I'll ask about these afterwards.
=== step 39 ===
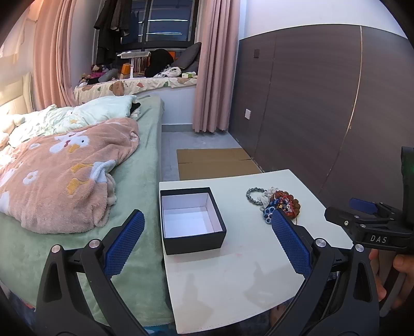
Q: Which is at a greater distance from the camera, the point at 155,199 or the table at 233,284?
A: The point at 155,199
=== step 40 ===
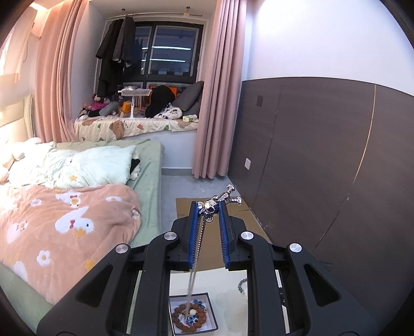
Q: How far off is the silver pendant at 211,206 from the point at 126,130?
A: 173.8 centimetres
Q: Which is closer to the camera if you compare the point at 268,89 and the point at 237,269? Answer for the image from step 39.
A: The point at 237,269
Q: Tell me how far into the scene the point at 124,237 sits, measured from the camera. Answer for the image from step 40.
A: 48.3 centimetres
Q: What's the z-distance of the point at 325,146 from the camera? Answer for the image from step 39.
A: 67.7 centimetres
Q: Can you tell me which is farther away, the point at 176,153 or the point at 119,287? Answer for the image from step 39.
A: The point at 176,153
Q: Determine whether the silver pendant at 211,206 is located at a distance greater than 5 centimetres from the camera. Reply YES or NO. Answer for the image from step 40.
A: YES
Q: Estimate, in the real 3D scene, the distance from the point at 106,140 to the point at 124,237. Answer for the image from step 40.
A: 142.0 centimetres
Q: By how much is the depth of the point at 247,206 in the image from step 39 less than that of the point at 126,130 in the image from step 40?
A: 118.0 centimetres
